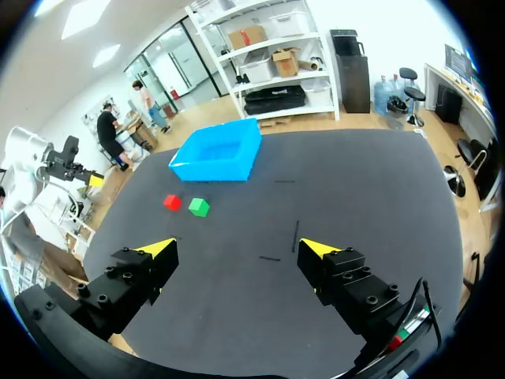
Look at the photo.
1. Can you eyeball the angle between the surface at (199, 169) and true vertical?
3°
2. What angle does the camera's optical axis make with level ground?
47°
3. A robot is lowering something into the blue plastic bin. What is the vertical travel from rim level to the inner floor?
71 mm
